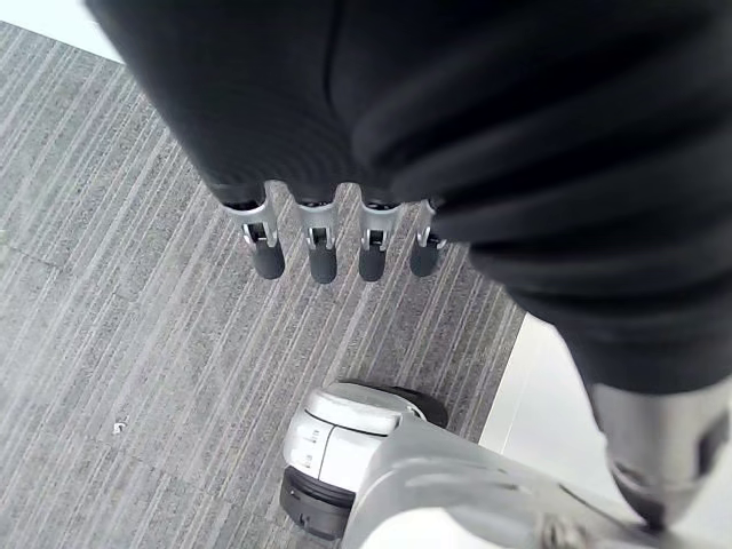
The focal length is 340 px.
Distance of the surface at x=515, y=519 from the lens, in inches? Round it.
5 inches
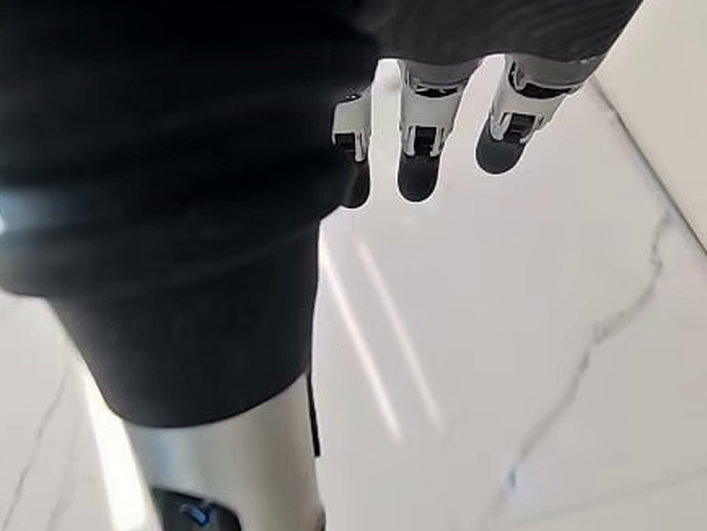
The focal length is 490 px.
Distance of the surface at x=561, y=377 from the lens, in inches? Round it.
19 inches
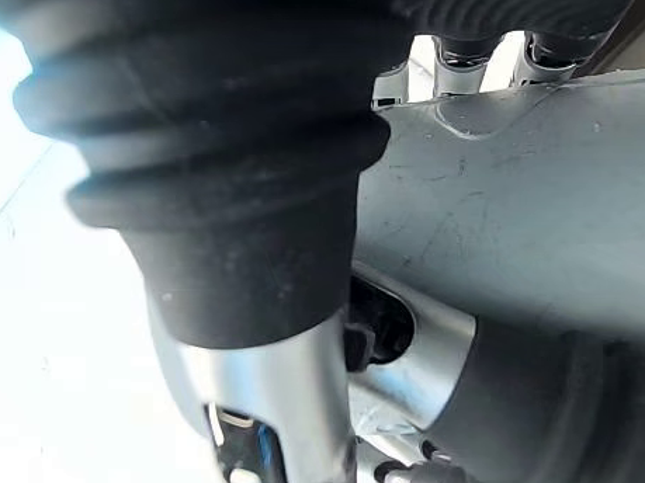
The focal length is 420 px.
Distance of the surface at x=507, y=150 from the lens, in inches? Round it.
4 inches
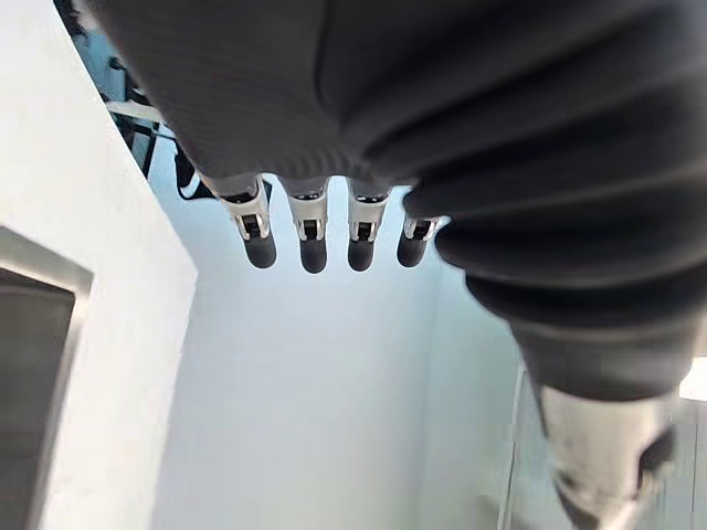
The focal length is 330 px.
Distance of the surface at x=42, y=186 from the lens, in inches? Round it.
10 inches
